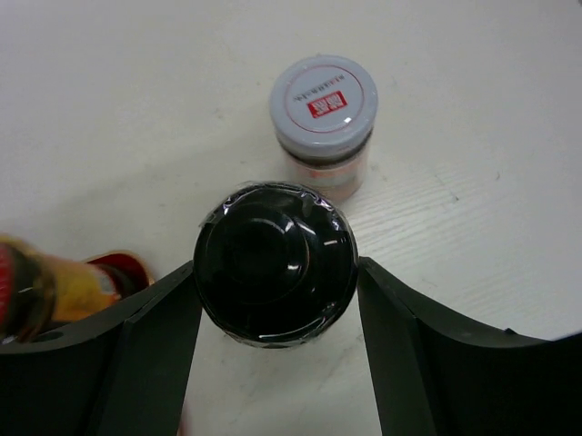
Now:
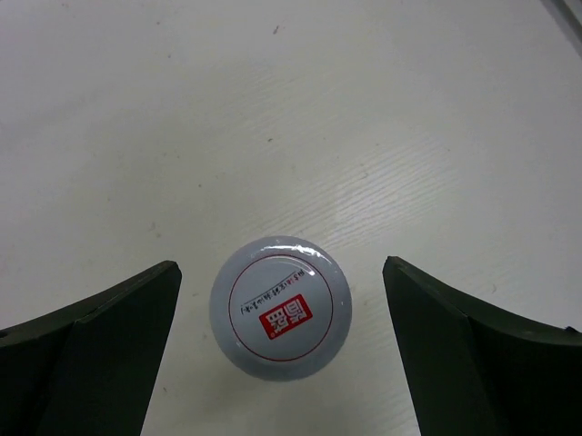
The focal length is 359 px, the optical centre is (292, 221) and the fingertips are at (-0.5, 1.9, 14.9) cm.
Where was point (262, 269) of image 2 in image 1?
[312, 74]
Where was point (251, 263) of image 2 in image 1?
[304, 71]
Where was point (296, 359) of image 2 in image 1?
[332, 131]
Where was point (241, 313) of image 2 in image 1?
[293, 101]
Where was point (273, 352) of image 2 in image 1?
[314, 126]
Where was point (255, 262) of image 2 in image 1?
[308, 70]
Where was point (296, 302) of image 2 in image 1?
[335, 96]
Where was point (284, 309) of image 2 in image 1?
[326, 99]
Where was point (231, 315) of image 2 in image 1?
[286, 102]
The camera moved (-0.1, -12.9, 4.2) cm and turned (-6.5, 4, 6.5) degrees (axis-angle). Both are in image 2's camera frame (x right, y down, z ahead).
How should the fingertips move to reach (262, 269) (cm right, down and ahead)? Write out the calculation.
In image 1: (312, 74)
Lens distortion: small
With the camera's turn undone = (312, 74) rotated by (6.5, -4, -6.5) degrees = (267, 24)
Parallax in y = 24 - 269 = -245 px
Pixels from centre = 24 - 221 = -197 px
Depth = (focal length · move down - pixels from centre · move ahead) / parallax = (359 · (-12.9) - (-197) · 4.2) / (-245) = (-4631.1 - (-827.4)) / (-245) = -3803.7 / (-245) = 15.5 cm
Right of the camera = (x - centre x) · depth / focal length = (262 - 292) · 15.5 / 359 = -1.3 cm
Down from the camera = (y - centre y) · depth / focal length = (269 - 221) · 15.5 / 359 = 2.1 cm
From the fingertips = (right, down, depth) - fingertips = (-1.3, 2.1, 15.5) - (-0.5, 1.9, 14.9) = (-0.8, 0.2, 0.6) cm
Between the fingers? yes
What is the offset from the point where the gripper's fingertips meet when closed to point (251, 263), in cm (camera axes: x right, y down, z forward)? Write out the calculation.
In image 1: (304, 71)
Lens distortion: small
With the camera's turn undone = (304, 71) rotated by (6.5, -4, -6.5) degrees = (258, 21)
Parallax in y = 21 - 263 = -242 px
Pixels from centre = 21 - 221 = -200 px
Depth = (focal length · move down - pixels from centre · move ahead) / parallax = (359 · (-12.9) - (-200) · 4.2) / (-242) = (-4631.1 - (-840)) / (-242) = -3791.1 / (-242) = 15.7 cm
Right of the camera = (x - centre x) · depth / focal length = (251 - 292) · 15.7 / 359 = -1.8 cm
Down from the camera = (y - centre y) · depth / focal length = (263 - 221) · 15.7 / 359 = 1.8 cm
From the fingertips = (right, down, depth) - fingertips = (-1.8, 1.8, 15.7) - (-0.5, 1.9, 14.9) = (-1.3, -0.1, 0.8) cm
Between the fingers? maybe
